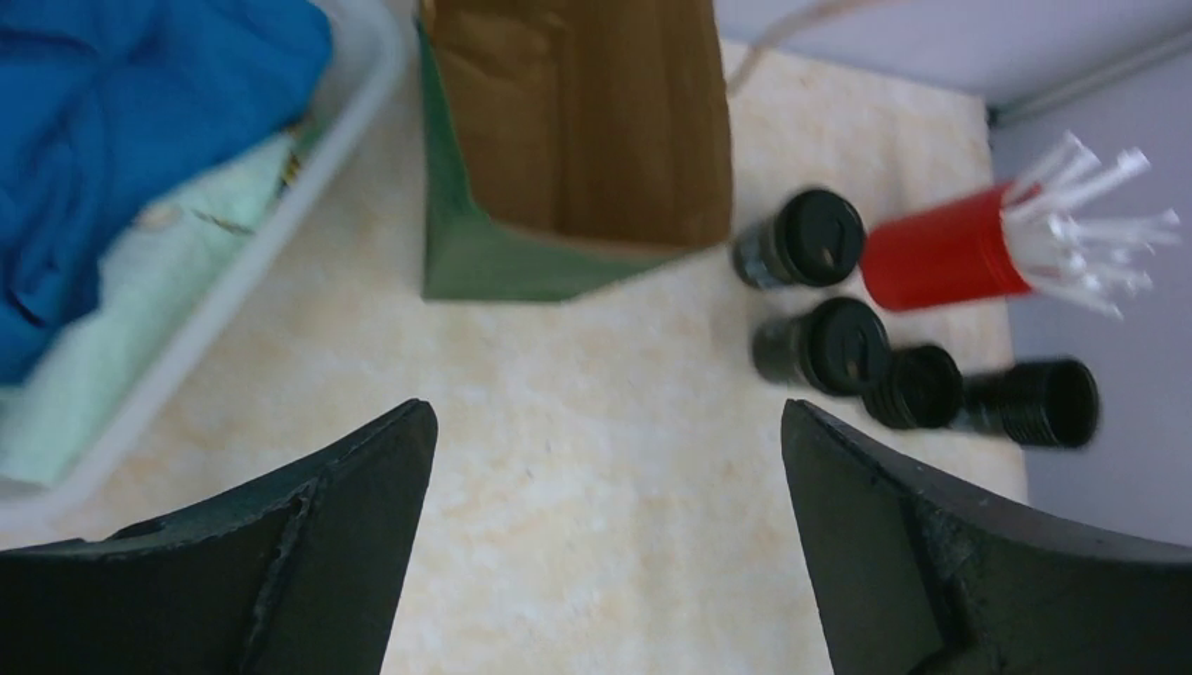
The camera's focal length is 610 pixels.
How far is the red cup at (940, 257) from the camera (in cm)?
59.7
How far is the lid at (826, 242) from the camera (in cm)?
51.2
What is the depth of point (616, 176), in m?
0.365
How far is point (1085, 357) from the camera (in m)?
0.731
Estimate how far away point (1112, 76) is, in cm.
69.4
